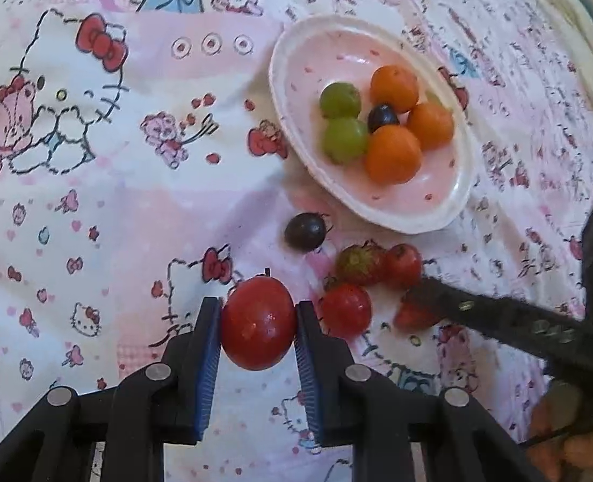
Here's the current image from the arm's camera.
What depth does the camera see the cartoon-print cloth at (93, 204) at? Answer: 14.6 centimetres.
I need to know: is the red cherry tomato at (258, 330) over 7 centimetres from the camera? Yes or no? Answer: Yes.
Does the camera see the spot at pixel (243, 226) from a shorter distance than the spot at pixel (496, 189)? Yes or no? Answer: Yes.
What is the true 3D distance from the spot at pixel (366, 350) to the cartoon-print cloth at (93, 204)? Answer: 17.9 centimetres.
